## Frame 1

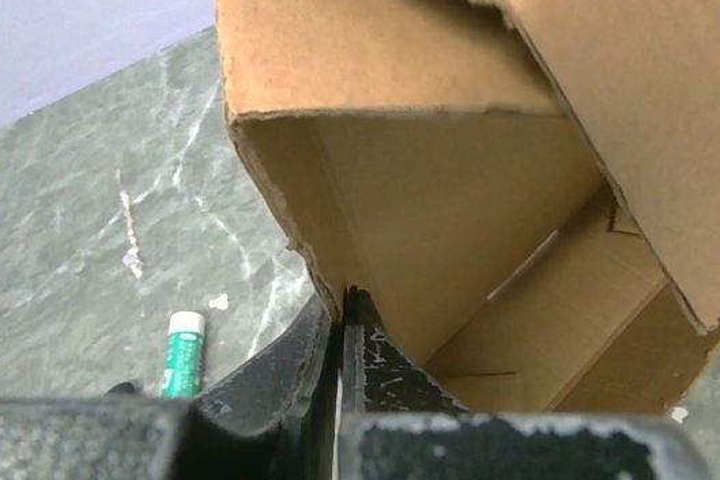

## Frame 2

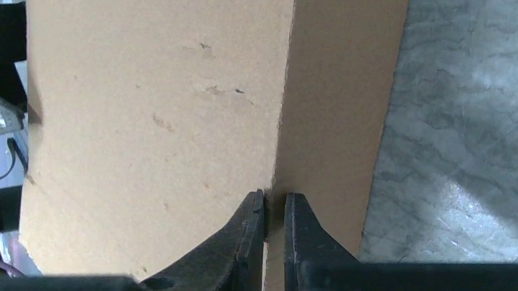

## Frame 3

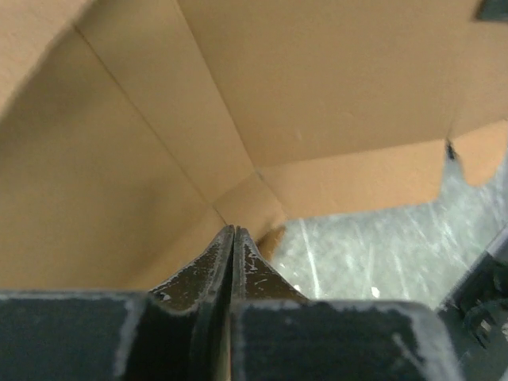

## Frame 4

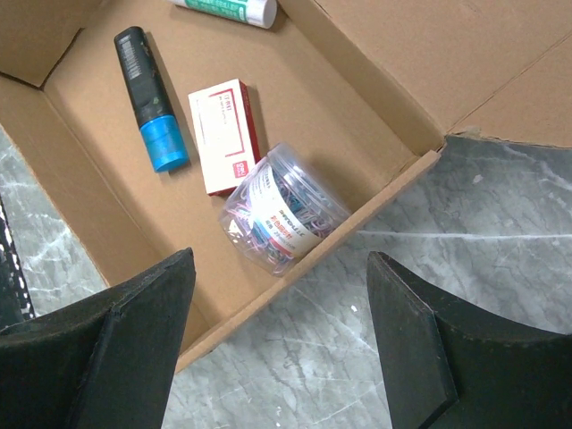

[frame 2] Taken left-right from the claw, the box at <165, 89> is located 0.048 metres to the left.
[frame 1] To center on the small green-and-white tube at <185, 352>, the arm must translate left.
